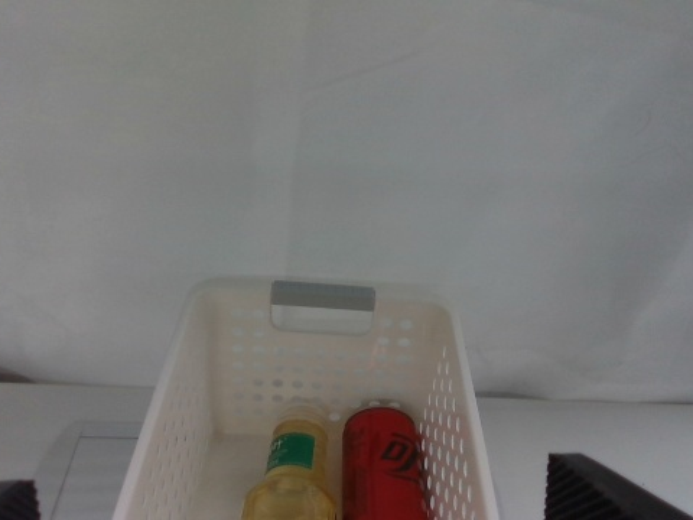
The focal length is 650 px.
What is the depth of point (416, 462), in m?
0.453
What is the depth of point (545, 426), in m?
0.533
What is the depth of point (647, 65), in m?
0.394
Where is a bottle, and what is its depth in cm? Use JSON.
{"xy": [290, 497], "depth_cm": 41.5}
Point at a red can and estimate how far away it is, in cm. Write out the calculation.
Position in the image: (384, 490)
Opposite edges: (342, 462), (420, 462)
Size in the image = 420 − 342 = 78 px
Physical size ≈ 5.4 cm
Depth = focal length × physical size / size in the image = 650 × 5.4 / 78 = 45.0 cm
